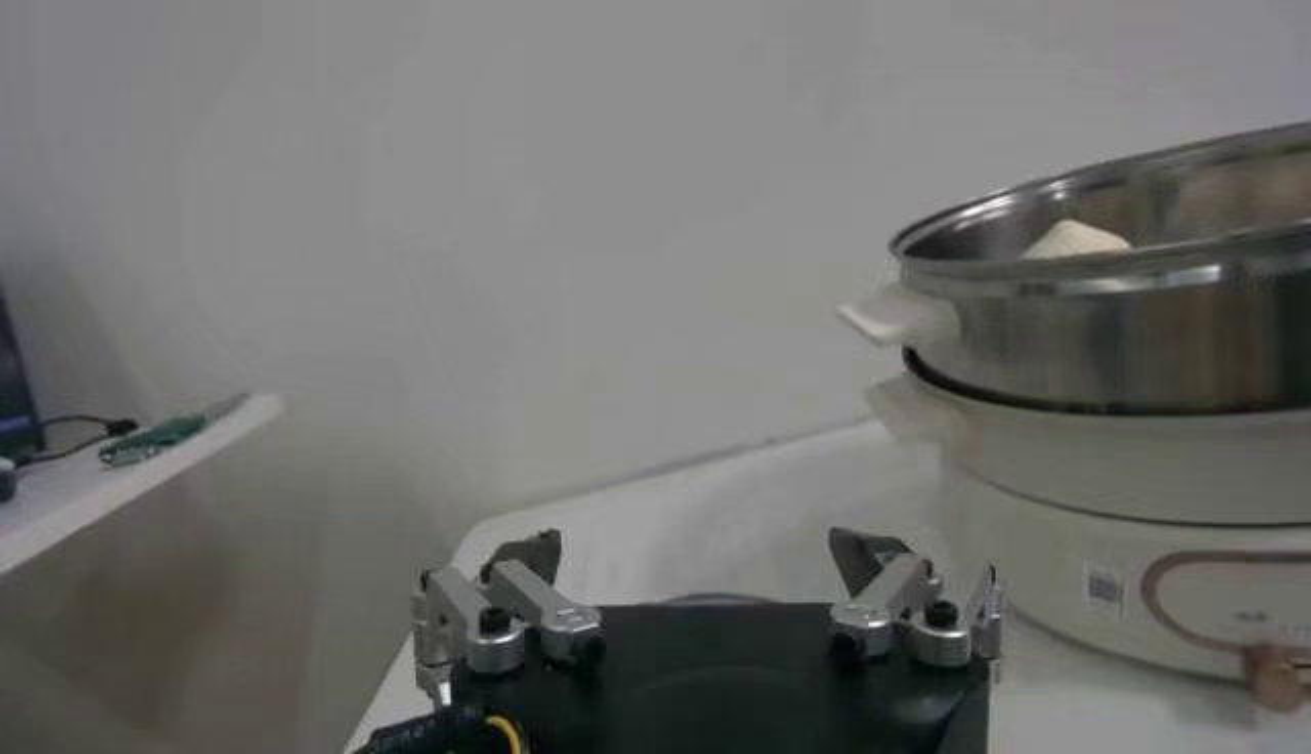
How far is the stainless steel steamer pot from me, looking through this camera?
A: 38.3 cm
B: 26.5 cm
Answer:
B
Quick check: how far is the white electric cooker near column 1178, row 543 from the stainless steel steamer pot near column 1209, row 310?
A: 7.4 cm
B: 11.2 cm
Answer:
B
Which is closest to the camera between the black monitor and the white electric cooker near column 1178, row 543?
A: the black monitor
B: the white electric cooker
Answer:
B
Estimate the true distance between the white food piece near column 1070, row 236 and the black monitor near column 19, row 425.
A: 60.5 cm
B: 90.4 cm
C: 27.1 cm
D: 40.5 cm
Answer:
B
